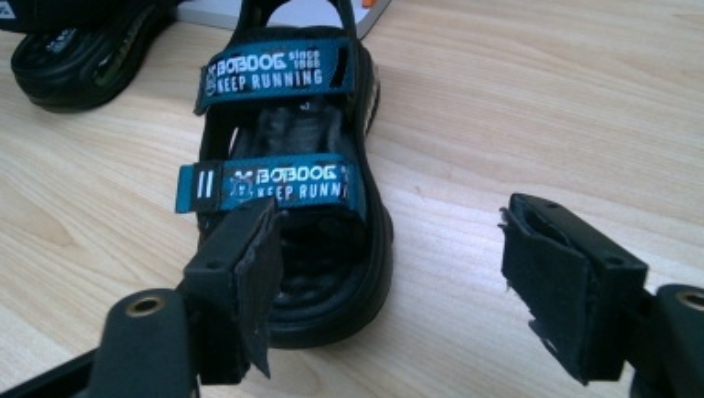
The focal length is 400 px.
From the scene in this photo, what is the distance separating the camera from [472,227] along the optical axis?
0.188 metres

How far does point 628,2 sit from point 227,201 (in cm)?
29.5

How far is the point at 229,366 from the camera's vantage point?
7.2 centimetres

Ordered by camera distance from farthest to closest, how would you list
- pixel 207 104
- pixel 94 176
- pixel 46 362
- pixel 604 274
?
pixel 94 176, pixel 46 362, pixel 207 104, pixel 604 274

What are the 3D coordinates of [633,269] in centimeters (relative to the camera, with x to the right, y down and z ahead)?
(4.7, 1.2, 6.6)

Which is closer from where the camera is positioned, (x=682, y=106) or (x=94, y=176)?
(x=682, y=106)

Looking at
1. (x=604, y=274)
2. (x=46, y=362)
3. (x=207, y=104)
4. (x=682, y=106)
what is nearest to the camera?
(x=604, y=274)

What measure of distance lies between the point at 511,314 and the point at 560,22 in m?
0.207

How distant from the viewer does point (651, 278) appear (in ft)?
0.538

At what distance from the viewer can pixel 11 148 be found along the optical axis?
265 mm

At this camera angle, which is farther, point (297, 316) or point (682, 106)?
point (682, 106)

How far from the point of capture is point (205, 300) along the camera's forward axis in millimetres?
68

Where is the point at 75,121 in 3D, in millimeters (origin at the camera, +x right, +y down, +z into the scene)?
(-188, -53, 272)

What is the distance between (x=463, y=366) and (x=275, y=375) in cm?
7.6

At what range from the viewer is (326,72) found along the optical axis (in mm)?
142

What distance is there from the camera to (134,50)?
285 millimetres

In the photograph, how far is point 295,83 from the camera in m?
0.141

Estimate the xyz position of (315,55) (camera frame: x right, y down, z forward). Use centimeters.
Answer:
(-1.3, -5.1, 14.0)

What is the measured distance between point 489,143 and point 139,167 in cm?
20.3

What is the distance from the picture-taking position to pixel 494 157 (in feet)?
0.684

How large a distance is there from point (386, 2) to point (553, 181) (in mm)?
184

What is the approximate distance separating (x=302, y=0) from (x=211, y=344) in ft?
0.942

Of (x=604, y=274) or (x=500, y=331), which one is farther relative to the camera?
(x=500, y=331)
